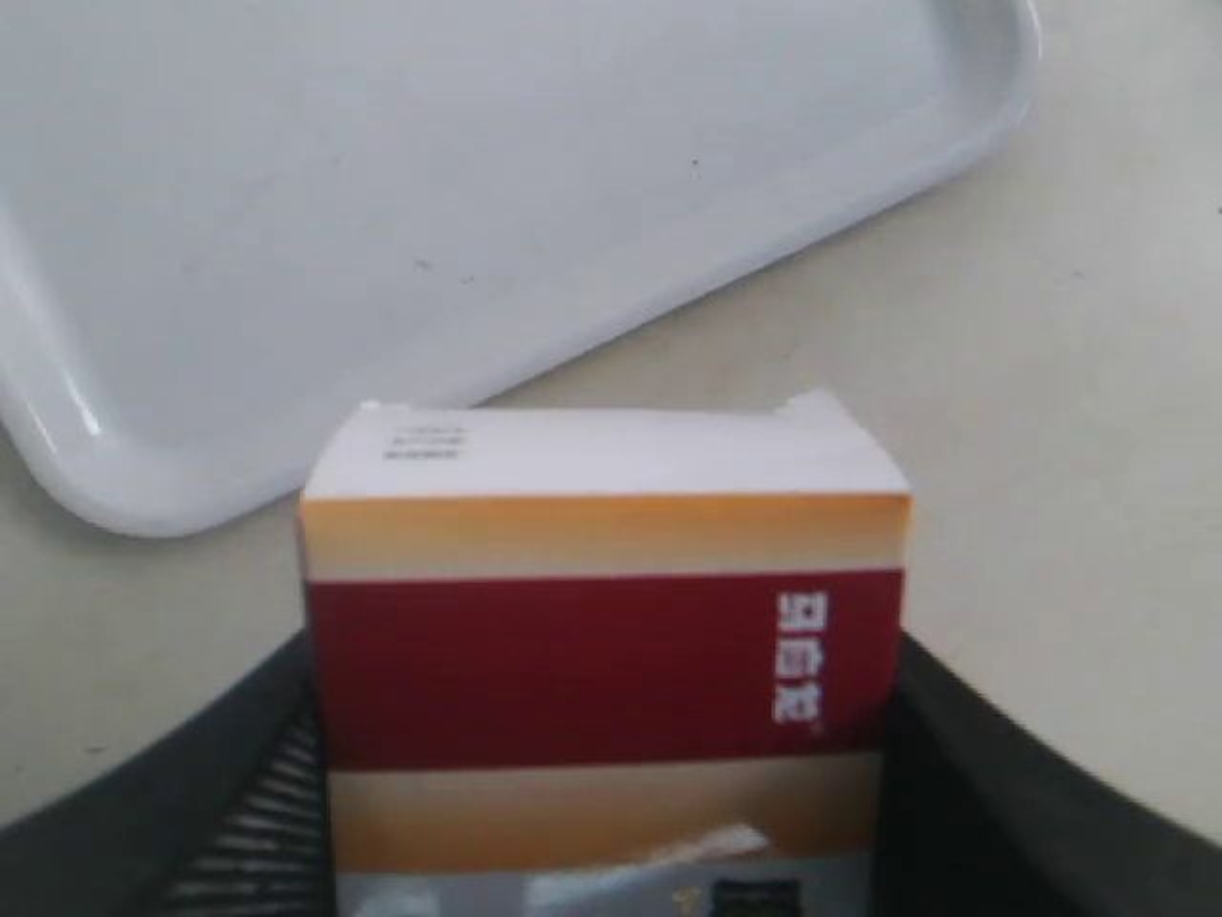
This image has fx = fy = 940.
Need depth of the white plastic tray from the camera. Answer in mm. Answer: 220
